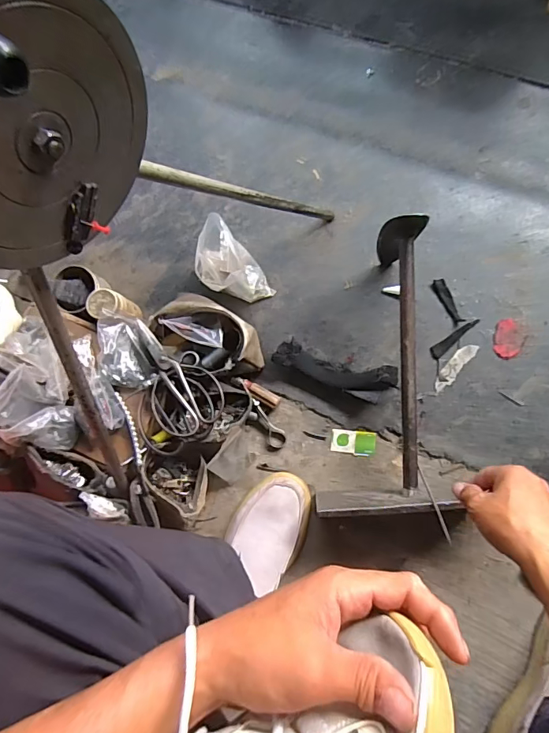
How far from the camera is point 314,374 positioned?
25.39 inches

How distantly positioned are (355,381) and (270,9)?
0.639m

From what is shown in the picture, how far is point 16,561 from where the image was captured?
26.2 centimetres

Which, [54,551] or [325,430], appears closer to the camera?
[54,551]

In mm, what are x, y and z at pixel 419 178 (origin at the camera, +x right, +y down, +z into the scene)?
(223, -288, 696)

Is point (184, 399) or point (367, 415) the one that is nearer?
point (184, 399)

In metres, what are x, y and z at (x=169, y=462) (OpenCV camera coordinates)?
(-0.142, 0.130, 0.614)

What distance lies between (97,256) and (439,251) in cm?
53.0

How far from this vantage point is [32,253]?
31.4 centimetres

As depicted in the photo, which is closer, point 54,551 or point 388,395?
point 54,551

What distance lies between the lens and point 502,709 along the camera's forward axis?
0.547 metres

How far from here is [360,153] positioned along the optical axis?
709 millimetres

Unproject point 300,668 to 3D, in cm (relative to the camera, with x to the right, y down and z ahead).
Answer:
(1.4, 15.4, 23.1)

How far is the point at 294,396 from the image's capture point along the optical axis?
2.185ft

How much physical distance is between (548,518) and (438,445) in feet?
0.802

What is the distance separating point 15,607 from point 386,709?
203 mm

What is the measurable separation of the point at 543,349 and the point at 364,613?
1.717 ft

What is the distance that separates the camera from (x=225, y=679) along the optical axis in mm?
241

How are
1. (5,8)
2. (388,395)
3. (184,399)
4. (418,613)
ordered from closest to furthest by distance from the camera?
(5,8) < (418,613) < (184,399) < (388,395)

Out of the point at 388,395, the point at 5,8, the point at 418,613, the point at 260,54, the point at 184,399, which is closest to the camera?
the point at 5,8

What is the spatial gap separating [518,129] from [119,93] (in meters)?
0.639

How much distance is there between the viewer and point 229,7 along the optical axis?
76.3cm

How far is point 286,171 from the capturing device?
72.0 cm
